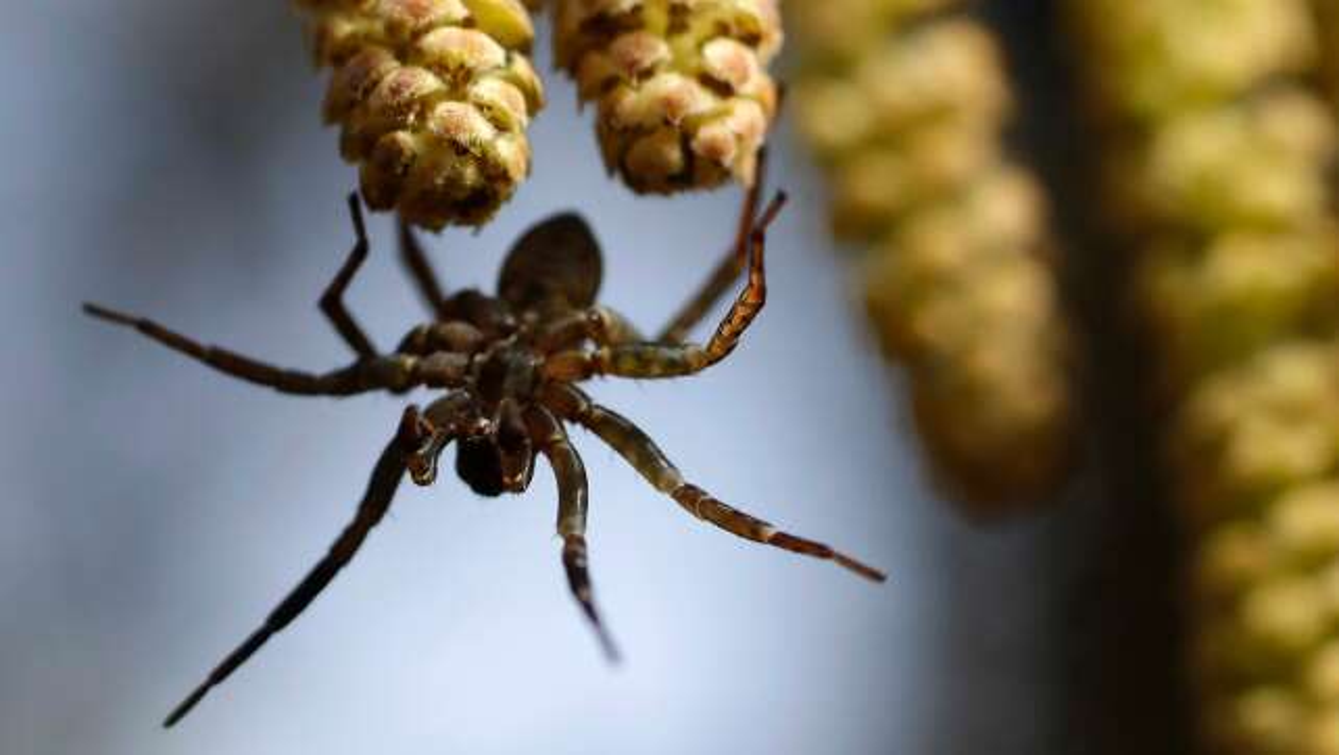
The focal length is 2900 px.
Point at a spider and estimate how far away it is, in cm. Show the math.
Position in the image: (509, 395)
Opposite edges: (90, 313), (760, 307)
Size in pixels = sqrt((760 - 90)^2 + (313 - 307)^2) = 670 px
True size: about 2.3 cm
Depth = focal length * true size / size in pixels = 2900 * 2.3 / 670 = 10.0 cm
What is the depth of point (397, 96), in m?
0.082
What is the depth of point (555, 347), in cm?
10.0
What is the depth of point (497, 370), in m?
0.100
